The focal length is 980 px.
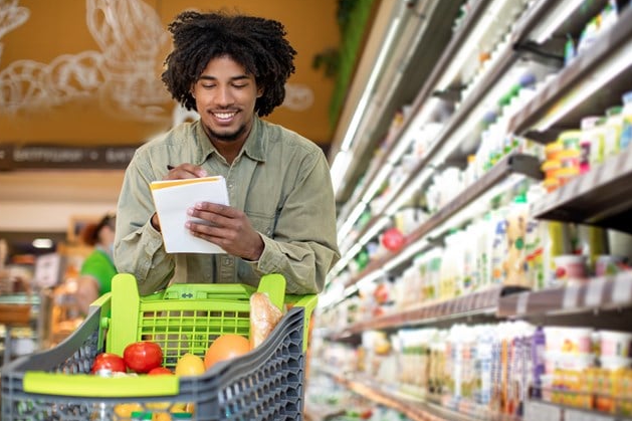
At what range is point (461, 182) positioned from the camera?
435 centimetres

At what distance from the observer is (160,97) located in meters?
5.92

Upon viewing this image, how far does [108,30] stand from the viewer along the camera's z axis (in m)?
3.71

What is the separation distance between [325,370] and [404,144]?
5.19m

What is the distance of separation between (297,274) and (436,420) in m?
2.03

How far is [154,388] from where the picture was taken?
4.64 ft

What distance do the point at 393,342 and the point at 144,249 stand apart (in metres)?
4.46

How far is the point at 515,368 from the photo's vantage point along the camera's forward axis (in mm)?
3193

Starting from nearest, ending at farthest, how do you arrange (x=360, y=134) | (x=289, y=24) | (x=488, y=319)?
(x=289, y=24) < (x=488, y=319) < (x=360, y=134)

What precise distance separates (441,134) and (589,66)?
2.01 meters

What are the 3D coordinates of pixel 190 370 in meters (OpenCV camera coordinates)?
(-0.23, 0.29, 1.79)

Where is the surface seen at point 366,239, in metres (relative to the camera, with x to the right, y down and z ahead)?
(0.36, 0.21, 7.13)

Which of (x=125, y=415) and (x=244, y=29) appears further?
(x=244, y=29)

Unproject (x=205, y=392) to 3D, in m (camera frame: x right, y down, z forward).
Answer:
(-0.16, 0.26, 1.41)

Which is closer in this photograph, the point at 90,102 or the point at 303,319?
the point at 303,319

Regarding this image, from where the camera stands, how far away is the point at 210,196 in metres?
1.83

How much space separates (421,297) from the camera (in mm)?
5178

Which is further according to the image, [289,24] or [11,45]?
[11,45]

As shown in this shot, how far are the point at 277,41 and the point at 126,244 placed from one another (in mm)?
547

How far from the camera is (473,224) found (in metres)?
4.61

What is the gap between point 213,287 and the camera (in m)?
2.06

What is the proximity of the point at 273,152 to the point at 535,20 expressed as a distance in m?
1.00

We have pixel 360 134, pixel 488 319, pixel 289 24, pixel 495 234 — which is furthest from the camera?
pixel 360 134
